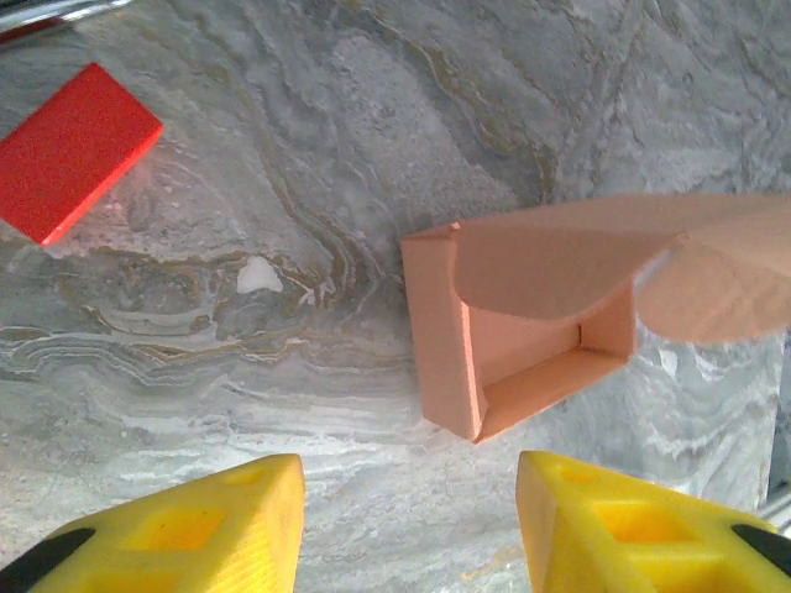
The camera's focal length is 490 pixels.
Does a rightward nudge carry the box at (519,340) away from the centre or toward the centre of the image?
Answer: away from the centre
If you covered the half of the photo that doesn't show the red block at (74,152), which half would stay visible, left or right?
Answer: left
